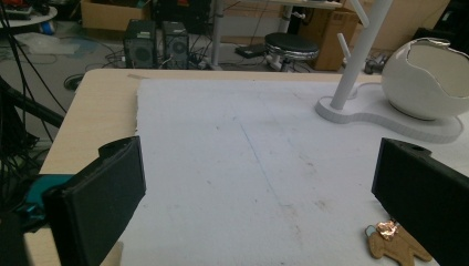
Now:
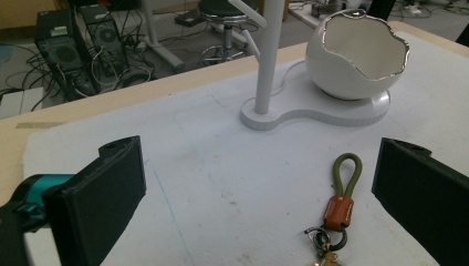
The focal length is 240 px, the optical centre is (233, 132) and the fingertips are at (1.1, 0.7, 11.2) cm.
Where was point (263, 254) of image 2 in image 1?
[338, 206]
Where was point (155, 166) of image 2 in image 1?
[242, 123]
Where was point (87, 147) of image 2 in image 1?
[188, 98]
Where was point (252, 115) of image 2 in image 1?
[329, 108]
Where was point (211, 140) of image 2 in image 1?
[290, 118]
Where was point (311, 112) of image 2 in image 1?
[382, 119]
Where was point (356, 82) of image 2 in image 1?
[434, 97]
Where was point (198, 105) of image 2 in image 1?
[278, 93]
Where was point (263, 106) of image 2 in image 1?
[340, 104]
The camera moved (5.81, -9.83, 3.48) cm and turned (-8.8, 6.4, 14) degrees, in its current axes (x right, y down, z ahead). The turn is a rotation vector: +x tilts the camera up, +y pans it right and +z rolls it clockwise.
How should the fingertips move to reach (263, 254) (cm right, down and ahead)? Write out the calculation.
Match in image 1: (338, 206)
Lens distortion: small
Without the rotation = (338, 206) rotated by (8.8, -6.4, -14) degrees = (315, 143)
Parallax in y = 143 - 254 = -111 px
Pixels from centre = 143 - 132 = 11 px
Depth = (focal length * move down - pixels from centre * move ahead) / parallax = (240 * (-9.83) - 11 * 3.48) / (-111) = (-2359.2 - 38.28) / (-111) = -2397.48 / (-111) = 21.6 cm
Right of the camera = (x - centre x) * depth / focal length = (263 - 233) * 21.6 / 240 = 2.7 cm
Down from the camera = (y - centre y) * depth / focal length = (254 - 132) * 21.6 / 240 = 11.0 cm
Offset = (right, down, depth) - fingertips = (2.7, 11.0, 21.6) - (1.1, 0.7, 11.2) = (1.6, 10.3, 10.4) cm
Between the fingers? no
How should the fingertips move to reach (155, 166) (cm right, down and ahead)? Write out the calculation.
Match in image 1: (242, 123)
Lens distortion: small
Without the rotation = (242, 123) rotated by (8.8, -6.4, -14) degrees = (208, 87)
Parallax in y = 87 - 166 = -79 px
Pixels from centre = 87 - 132 = -45 px
Depth = (focal length * move down - pixels from centre * move ahead) / parallax = (240 * (-9.83) - (-45) * 3.48) / (-79) = (-2359.2 - (-156.6)) / (-79) = -2202.6 / (-79) = 27.9 cm
Right of the camera = (x - centre x) * depth / focal length = (155 - 233) * 27.9 / 240 = -9.1 cm
Down from the camera = (y - centre y) * depth / focal length = (166 - 132) * 27.9 / 240 = 4.0 cm
Offset = (right, down, depth) - fingertips = (-9.1, 4.0, 27.9) - (1.1, 0.7, 11.2) = (-10.2, 3.3, 16.7) cm
Between the fingers? no
